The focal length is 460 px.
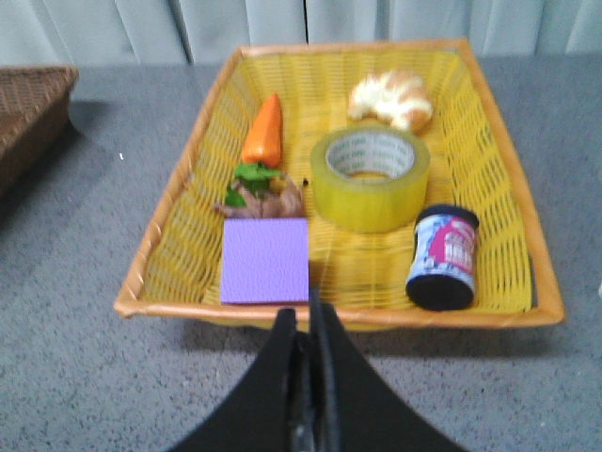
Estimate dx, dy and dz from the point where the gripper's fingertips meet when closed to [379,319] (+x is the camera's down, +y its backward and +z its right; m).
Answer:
(0.033, -0.172, 0.048)

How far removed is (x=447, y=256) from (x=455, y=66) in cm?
29.1

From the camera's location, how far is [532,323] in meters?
0.284

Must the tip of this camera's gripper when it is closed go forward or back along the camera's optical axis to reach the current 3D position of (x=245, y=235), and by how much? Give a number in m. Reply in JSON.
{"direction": "forward", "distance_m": 0.209}

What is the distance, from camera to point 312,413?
102 millimetres

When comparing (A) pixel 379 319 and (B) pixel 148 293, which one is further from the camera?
(B) pixel 148 293

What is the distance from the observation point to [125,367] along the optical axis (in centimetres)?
35.1

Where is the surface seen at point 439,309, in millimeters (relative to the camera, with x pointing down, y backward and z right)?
(69, -342, 104)

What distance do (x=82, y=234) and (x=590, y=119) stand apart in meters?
0.574

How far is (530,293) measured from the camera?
30.7 centimetres

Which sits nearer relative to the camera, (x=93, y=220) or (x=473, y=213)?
(x=473, y=213)

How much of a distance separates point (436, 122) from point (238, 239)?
31.3 centimetres

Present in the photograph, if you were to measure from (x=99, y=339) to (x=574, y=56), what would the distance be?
27.62 inches

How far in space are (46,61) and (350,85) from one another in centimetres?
53.8

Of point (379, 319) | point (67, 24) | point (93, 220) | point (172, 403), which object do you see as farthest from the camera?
point (67, 24)

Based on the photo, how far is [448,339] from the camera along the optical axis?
0.344 metres

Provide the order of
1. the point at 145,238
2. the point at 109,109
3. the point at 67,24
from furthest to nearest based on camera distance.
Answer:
the point at 67,24 > the point at 109,109 > the point at 145,238

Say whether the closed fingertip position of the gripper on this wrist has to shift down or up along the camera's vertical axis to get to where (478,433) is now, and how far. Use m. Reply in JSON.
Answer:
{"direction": "down", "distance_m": 0.106}

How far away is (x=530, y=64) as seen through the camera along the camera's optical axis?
65.3 centimetres

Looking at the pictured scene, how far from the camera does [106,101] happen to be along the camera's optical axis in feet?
2.216

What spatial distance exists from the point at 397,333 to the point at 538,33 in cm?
54.0

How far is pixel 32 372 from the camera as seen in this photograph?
35.5 cm

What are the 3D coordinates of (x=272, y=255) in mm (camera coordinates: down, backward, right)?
(28, -321, -18)

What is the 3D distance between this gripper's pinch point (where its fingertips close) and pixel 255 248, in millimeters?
209

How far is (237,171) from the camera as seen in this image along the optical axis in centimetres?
44.2

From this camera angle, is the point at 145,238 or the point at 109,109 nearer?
the point at 145,238

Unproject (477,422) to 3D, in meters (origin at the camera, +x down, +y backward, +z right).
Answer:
(0.133, -0.300, 0.115)
